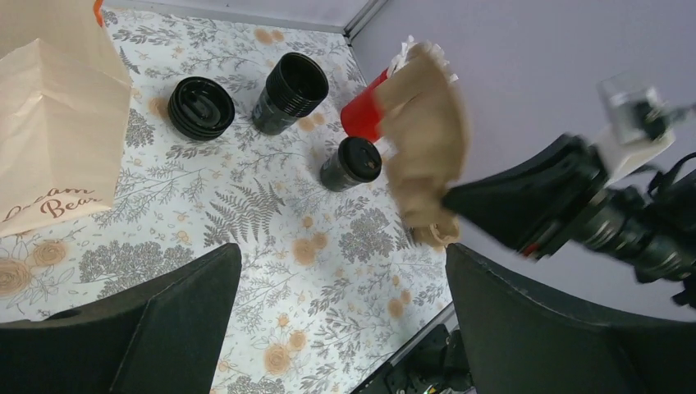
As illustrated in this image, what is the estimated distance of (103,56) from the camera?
238 mm

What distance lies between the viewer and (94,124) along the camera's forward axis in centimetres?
28.2

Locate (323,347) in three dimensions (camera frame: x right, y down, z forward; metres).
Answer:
(-0.041, 0.235, 0.563)

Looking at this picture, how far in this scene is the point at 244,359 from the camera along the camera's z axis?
1.584 feet

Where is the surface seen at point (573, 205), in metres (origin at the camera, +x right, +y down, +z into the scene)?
(0.183, 0.004, 0.286)

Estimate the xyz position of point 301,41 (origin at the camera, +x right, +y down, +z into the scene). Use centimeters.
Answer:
(-10.9, -36.1, 79.8)

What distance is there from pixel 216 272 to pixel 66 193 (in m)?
0.38

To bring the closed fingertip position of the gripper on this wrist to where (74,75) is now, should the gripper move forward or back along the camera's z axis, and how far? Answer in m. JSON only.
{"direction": "forward", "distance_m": 0.090}

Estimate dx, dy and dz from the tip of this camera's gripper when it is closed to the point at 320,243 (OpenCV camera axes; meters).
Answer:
(-0.050, 0.057, 0.482)

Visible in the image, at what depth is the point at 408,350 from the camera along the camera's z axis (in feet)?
2.19

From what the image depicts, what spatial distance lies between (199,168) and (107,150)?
22.5cm

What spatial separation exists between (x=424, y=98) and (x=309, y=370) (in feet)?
1.44

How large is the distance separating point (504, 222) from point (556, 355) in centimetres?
27.2

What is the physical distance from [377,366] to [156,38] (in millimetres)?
667

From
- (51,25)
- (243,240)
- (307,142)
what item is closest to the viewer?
(51,25)

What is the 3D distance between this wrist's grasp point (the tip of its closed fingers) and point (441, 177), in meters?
0.20

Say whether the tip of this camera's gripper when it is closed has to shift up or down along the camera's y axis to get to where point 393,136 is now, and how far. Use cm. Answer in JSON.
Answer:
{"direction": "up", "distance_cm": 7.7}

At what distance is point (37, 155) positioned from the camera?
1.003ft

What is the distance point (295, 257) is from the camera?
59.1 centimetres

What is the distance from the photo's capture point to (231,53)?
66.0 cm

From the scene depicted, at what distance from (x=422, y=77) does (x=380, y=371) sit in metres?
0.51

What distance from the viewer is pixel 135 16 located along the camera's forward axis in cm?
56.4

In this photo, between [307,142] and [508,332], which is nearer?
[508,332]

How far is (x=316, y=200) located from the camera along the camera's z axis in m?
0.66

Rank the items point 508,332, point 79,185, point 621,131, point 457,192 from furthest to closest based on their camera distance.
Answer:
point 79,185
point 457,192
point 621,131
point 508,332

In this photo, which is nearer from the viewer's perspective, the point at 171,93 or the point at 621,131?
the point at 621,131
